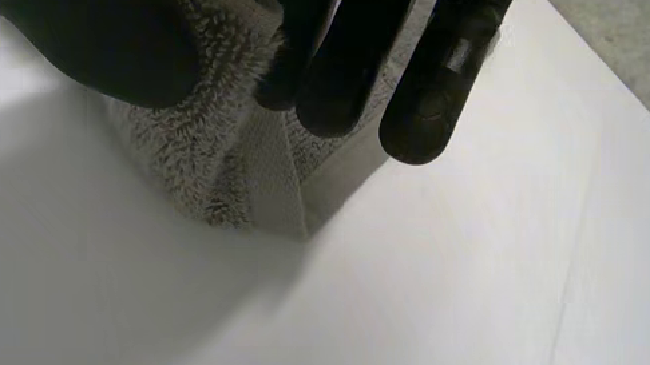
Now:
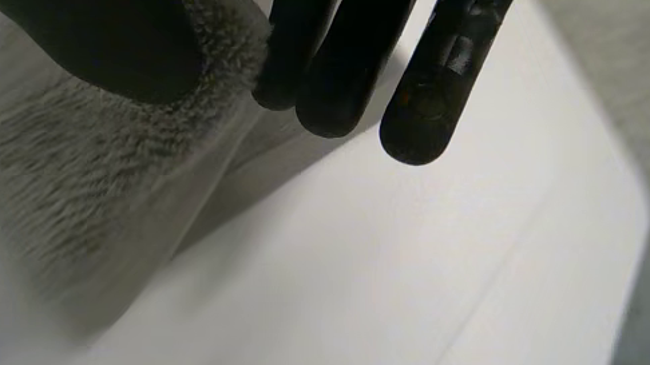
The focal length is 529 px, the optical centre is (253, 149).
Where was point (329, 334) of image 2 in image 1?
[428, 335]
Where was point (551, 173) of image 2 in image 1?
[592, 131]
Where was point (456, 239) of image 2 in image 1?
[528, 207]
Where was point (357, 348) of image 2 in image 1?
[463, 347]
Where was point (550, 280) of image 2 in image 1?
[629, 243]
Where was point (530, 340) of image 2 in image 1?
[632, 313]
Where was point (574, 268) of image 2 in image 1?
[645, 228]
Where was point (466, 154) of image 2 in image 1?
[508, 116]
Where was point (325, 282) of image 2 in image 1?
[407, 271]
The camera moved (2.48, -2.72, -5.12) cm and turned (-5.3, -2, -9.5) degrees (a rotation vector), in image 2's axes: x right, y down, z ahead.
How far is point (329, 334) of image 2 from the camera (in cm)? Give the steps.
Match in image 1: (428, 335)
Lens distortion: small
With the camera's turn undone = (428, 335) rotated by (5.3, 2, 9.5) degrees = (414, 311)
Disparity in x = 414 − 329 = 85 px
Pixels from centre = 414 − 253 = 161 px
Depth = (focal length × move right − pixels from centre × move ahead) ÷ disparity = (529 × 2.48 − 161 × (-5.12)) ÷ 85 = (1311.92 − (-824.32)) ÷ 85 = 2136.24 ÷ 85 = 25.1 cm
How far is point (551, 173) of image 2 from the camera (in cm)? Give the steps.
Match in image 1: (592, 131)
Lens distortion: small
With the camera's turn undone = (592, 131) rotated by (5.3, 2, 9.5) degrees = (622, 140)
Disparity in x = 622 − 551 = 71 px
Pixels from centre = 622 − 253 = 369 px
Depth = (focal length × move right − pixels from centre × move ahead) ÷ disparity = (529 × 2.48 − 369 × (-5.12)) ÷ 71 = (1311.92 − (-1889.28)) ÷ 71 = 3201.2 ÷ 71 = 45.1 cm
